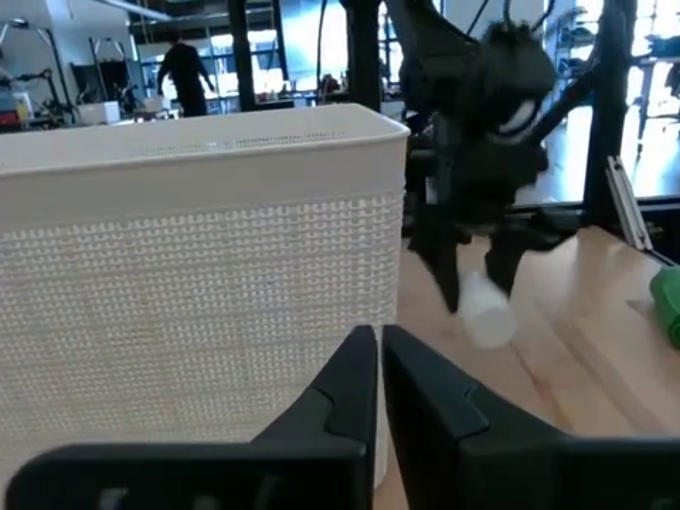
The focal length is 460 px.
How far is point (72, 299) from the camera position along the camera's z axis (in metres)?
0.21

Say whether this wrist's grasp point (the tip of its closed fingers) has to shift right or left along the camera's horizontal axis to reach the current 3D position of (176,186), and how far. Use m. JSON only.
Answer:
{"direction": "left", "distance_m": 0.075}

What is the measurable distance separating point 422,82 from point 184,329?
32.8 centimetres

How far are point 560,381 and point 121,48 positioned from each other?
5492mm

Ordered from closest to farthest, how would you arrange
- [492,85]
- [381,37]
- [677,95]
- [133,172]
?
[133,172] < [492,85] < [381,37] < [677,95]

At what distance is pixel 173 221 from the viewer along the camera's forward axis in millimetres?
194

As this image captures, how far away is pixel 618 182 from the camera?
2.124 ft

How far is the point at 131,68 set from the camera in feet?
15.41

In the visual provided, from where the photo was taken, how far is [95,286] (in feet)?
0.67

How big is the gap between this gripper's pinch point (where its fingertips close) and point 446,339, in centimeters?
35.4

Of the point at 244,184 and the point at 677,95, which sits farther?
the point at 677,95

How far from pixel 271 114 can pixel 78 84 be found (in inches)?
199.31

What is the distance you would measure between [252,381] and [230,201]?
95mm

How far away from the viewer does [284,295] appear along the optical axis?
212 mm

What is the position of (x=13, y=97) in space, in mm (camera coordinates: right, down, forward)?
(-2404, -1163, 3299)

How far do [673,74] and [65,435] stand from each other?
4.99 m

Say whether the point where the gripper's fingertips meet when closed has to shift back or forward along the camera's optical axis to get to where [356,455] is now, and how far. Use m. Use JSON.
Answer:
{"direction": "back", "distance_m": 0.074}

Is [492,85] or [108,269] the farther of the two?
[492,85]

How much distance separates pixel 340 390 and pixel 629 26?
72.9cm

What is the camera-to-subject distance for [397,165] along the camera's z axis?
7.59 inches

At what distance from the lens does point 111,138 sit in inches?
17.01

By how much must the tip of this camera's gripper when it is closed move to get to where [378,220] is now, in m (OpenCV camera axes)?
(0.009, -0.035, 0.091)

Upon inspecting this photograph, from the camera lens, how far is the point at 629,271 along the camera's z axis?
0.55 meters

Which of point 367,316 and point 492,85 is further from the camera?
point 492,85

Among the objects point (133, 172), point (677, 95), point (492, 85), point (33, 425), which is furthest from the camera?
point (677, 95)

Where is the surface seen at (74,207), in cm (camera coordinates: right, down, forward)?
(-11.1, -2.0, 18.8)

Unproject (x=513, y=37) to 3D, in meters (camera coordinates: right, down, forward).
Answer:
(0.126, -0.159, 0.336)
